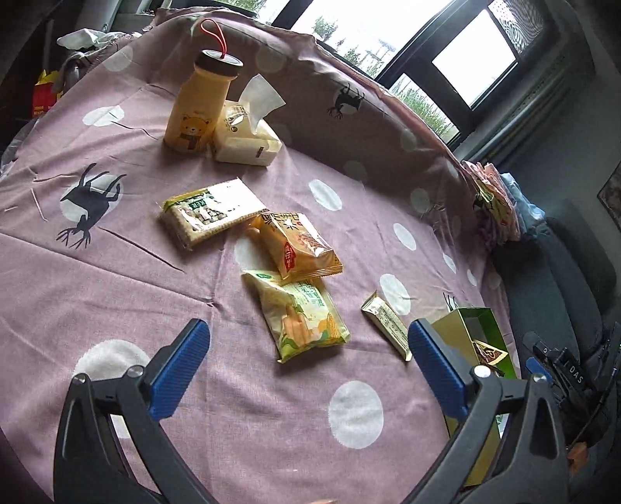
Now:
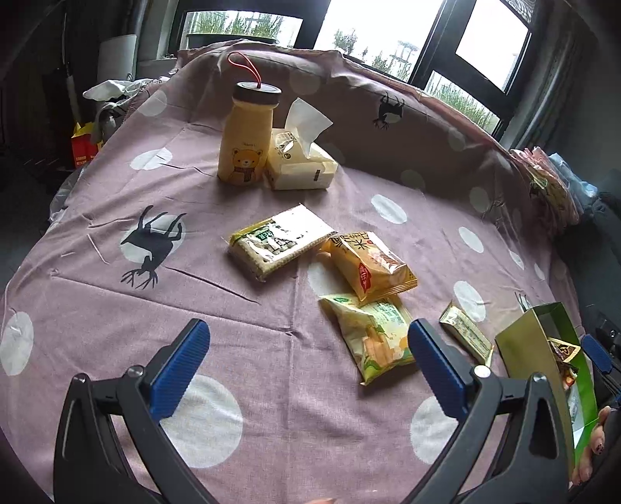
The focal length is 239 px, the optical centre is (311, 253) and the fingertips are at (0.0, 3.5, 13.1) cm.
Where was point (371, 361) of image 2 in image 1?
[288, 340]
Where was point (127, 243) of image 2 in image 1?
[66, 200]
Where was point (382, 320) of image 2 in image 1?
[302, 300]
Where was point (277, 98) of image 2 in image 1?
[237, 71]
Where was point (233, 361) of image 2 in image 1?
[155, 328]
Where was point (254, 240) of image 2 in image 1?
[186, 208]
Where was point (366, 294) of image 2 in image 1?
[289, 273]
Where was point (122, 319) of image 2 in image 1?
[54, 279]
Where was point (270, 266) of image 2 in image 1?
[198, 235]
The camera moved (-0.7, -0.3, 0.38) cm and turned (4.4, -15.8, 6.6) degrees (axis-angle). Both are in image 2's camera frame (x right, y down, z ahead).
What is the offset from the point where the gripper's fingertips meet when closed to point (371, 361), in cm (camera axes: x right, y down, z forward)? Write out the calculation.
In image 1: (288, 340)
Lens distortion: small
Without the rotation = (288, 340) rotated by (-4.4, 15.8, -6.6) degrees = (367, 362)
Disparity in x = 367 - 371 = -4 px, too small to triangulate
Estimated depth: about 16.9 cm
Right of the camera: about 4.7 cm
Down from the camera: about 8.5 cm
Offset = (right, down, depth) - fingertips = (4.7, 8.5, 16.9) - (0.0, 3.5, 13.1) = (4.7, 5.0, 3.8) cm
Between the fingers? no
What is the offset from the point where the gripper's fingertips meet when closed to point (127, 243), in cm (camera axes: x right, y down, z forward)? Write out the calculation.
In image 1: (66, 200)
Lens distortion: too large to triangulate
Estimated depth: about 18.5 cm
Right of the camera: about -18.4 cm
Down from the camera: about -1.0 cm
Offset = (right, down, depth) - fingertips = (-18.4, -1.0, 18.5) - (0.0, 3.5, 13.1) = (-18.4, -4.5, 5.4) cm
Between the fingers? no
